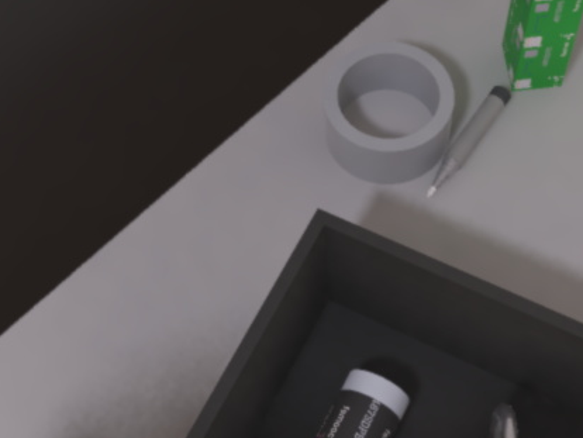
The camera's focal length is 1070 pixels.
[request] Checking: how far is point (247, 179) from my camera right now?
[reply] 81.8 cm
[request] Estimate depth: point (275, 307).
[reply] 63.7 cm
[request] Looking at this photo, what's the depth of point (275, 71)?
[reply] 105.7 cm
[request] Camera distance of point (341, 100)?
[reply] 82.2 cm
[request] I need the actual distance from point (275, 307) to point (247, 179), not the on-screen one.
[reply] 20.0 cm
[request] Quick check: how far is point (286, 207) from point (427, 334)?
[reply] 15.1 cm
